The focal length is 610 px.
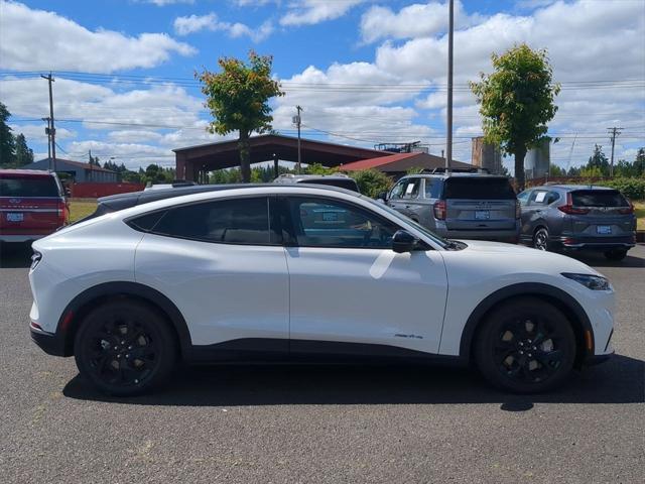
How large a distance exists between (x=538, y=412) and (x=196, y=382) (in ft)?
8.76

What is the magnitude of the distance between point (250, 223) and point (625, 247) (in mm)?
10048

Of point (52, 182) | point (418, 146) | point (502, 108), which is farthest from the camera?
point (418, 146)

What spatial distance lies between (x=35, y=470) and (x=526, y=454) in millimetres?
2893

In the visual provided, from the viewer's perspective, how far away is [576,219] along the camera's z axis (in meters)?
12.1

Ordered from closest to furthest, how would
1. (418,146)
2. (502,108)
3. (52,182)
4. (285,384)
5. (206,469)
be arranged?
(206,469) < (285,384) < (52,182) < (502,108) < (418,146)

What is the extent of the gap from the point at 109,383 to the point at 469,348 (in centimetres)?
272

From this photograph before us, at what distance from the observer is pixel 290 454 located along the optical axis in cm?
368

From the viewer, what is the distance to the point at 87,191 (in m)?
58.5

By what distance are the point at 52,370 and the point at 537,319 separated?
13.3ft

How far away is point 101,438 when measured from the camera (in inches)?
154

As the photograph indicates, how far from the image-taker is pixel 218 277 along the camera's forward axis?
14.7 ft

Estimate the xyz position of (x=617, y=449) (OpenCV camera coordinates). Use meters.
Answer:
(1.82, 1.28, 3.75)

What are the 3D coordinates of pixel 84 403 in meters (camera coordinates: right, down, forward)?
(-1.77, 1.20, 4.50)

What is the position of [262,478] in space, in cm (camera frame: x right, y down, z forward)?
(-34, 132, 339)

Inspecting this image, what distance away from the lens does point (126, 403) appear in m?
4.48

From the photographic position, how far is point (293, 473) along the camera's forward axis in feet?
11.3

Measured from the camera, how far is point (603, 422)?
4.14 m

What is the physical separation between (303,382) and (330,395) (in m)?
0.37

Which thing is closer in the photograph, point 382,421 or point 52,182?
point 382,421

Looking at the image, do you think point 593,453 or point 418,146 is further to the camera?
point 418,146

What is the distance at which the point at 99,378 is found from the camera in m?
4.56
